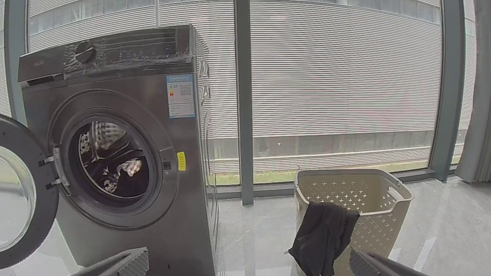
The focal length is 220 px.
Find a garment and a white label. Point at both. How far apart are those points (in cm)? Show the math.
Garment: at (328, 225), depth ≈ 55.9 cm
White label: at (179, 84), depth ≈ 53.2 cm
Difference in the image plane ≈ 54.8 cm
Depth difference = 55.9 - 53.2 = 2.7 cm
Total distance = √(difference in the image plane² + depth difference²) = √(54.8² + 2.7²) = 54.9 cm
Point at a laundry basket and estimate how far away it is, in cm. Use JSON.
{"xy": [375, 193], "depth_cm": 78.9}
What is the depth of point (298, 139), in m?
1.29
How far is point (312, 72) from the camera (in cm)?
117.3
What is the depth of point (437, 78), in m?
1.23
